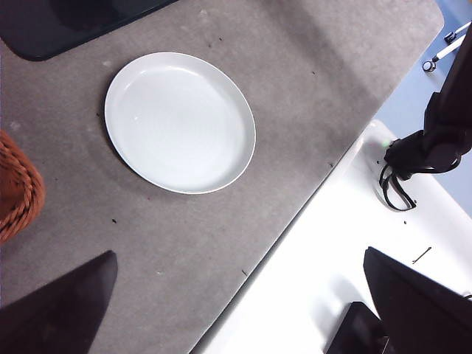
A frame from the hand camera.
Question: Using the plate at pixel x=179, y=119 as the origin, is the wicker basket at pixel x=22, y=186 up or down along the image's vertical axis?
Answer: down

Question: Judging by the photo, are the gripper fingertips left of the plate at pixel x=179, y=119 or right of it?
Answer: right

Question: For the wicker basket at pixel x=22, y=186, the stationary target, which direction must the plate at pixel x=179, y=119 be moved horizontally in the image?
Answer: left

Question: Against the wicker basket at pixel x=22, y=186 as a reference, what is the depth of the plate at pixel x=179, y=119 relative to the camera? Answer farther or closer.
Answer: farther

